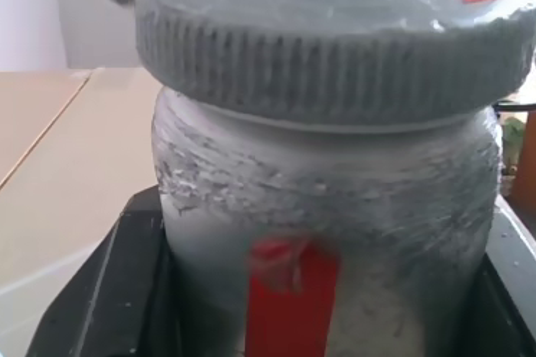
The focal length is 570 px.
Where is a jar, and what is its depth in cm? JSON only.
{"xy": [280, 282], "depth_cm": 6.0}
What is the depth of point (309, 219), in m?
0.059
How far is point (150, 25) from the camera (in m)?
0.059
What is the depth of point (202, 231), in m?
0.065
